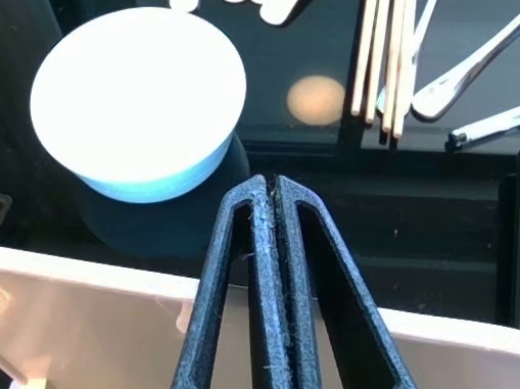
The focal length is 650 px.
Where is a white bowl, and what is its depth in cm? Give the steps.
Position in the image: (137, 90)
Edge pixels: (43, 62), (229, 138)
Apparent span = sqrt((229 - 43)^2 + (138 - 62)^2) = 201 px
Physical span ≈ 10.9 cm
Distance from the camera = focal length * physical span / apparent span = 650 * 10.9 / 201 = 35.2 cm
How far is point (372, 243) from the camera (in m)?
0.340
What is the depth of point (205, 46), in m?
0.356
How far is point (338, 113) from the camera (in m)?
0.377
